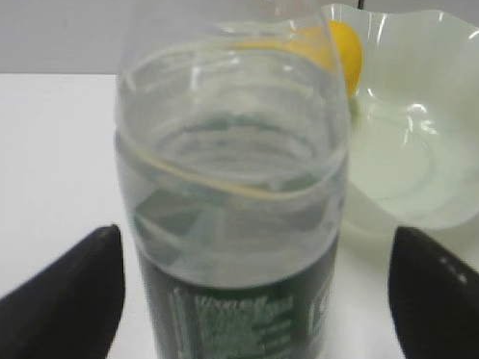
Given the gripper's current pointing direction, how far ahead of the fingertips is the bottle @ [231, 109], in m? approximately 0.169 m
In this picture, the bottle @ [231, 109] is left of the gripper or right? left
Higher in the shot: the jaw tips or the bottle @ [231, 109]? the bottle @ [231, 109]
